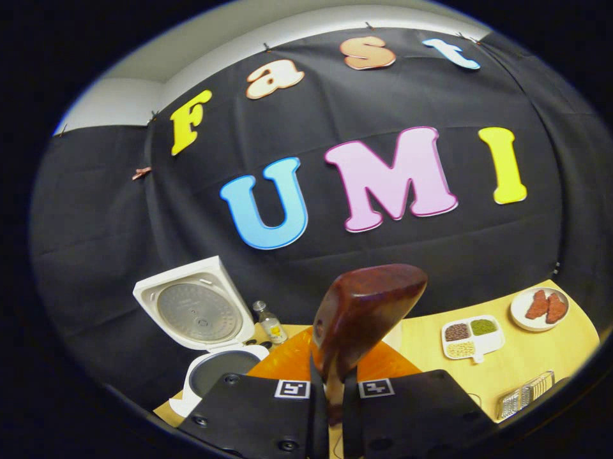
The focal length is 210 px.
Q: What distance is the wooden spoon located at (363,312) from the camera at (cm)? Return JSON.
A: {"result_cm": 5.9}
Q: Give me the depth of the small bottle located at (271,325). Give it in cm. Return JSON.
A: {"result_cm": 55.2}
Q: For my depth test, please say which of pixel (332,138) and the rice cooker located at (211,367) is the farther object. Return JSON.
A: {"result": "pixel (332,138)"}
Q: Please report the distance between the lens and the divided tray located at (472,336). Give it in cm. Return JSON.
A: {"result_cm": 30.6}
